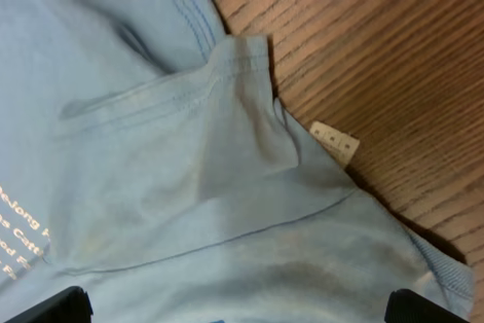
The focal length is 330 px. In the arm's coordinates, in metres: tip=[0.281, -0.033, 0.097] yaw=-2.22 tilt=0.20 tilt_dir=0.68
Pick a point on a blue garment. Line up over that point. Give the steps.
Blue garment: pixel (124, 178)
Going straight down, the gripper lands at: (275, 177)
Gap right in the picture ≈ -0.097 m
Gap up in the picture ≈ -0.010 m
Picture right, in the arm's axes = (cos(yaw), sin(yaw)) = (cos(-2.22), sin(-2.22)) = (-0.605, -0.797)
Picture up, in the arm's axes = (-sin(yaw), cos(yaw)) = (0.797, -0.605)
Move = gap right * picture right + gap up * picture up = -0.097 * (-0.605, -0.797) + (-0.010) * (0.797, -0.605) = (0.051, 0.083) m
Target = tip + move = (0.281, -0.033) + (0.051, 0.083) = (0.332, 0.050) m
Length of the move = sqrt(0.051^2 + 0.083^2) = 0.097 m
Lined up to begin with (within 0.02 m)? 0.097 >= 0.02, so no
